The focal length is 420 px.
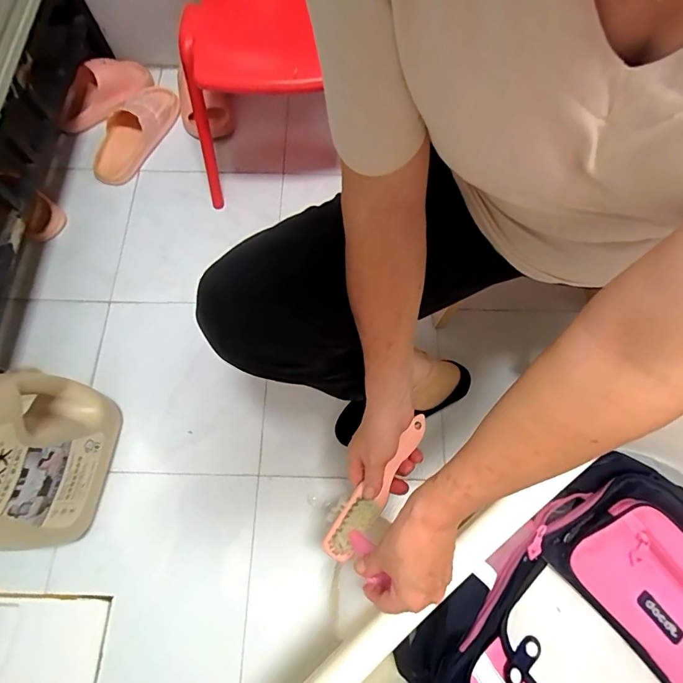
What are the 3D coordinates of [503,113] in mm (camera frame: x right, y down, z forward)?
(80, -113, 207)

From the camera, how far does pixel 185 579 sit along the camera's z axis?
0.616 meters

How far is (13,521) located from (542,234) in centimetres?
63.3

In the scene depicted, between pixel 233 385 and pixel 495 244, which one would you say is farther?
pixel 233 385

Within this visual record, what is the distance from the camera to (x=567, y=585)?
0.518 metres

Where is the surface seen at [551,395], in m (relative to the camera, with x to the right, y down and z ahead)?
(0.132, 0.034, 0.264)

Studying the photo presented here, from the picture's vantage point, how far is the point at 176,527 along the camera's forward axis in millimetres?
641

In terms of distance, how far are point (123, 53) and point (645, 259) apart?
1118 millimetres

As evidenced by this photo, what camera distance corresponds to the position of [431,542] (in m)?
0.341

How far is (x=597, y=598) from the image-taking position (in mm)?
517

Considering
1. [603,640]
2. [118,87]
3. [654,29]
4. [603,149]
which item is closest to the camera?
[654,29]

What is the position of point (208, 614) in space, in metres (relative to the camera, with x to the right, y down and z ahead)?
(-0.191, 0.393, 0.603)

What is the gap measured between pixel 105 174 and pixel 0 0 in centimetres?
27.2

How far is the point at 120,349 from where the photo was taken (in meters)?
0.746

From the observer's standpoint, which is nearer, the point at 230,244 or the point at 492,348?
the point at 492,348

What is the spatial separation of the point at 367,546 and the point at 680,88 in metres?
0.423

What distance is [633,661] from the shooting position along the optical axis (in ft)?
1.625

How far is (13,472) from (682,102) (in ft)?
2.086

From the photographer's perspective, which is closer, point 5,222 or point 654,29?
point 654,29

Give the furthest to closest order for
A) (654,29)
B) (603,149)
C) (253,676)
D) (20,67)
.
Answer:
(20,67) → (253,676) → (603,149) → (654,29)

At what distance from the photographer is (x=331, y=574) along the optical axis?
0.627 metres

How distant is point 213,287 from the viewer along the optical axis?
1.285ft

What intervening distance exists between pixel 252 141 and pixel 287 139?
7.3 centimetres
